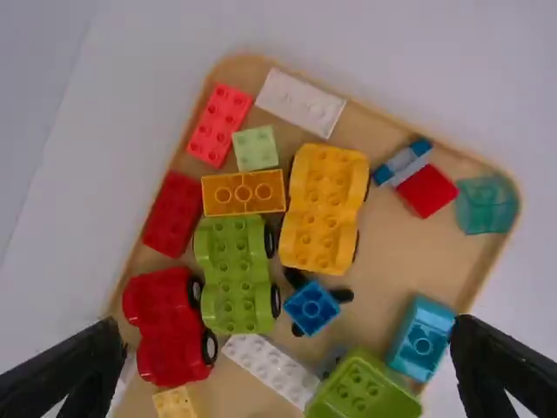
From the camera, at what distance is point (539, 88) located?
0.257 metres

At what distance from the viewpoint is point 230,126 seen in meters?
0.271

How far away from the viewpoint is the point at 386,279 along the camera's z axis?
27.7cm

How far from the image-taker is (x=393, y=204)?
0.891 ft

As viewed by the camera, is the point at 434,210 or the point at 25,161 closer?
the point at 434,210

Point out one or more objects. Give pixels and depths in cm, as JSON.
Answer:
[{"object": "shallow tan tray", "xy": [417, 254], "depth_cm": 27.3}, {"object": "rectangular orange plastic brick", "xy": [244, 192], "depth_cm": 26.4}]

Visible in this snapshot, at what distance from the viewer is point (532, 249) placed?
0.871 ft

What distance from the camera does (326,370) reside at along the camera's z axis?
0.932 ft

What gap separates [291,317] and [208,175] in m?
0.134

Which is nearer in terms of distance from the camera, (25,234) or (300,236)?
(300,236)

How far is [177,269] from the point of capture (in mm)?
278

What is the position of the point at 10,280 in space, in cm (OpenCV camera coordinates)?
(-26.0, 6.5, 31.8)

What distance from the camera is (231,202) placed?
26.5 centimetres

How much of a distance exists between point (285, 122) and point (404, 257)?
14.5 centimetres

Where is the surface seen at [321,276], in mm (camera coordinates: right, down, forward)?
(30, 53, 282)

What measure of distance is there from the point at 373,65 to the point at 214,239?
0.187m

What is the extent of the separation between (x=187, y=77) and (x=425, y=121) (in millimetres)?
198
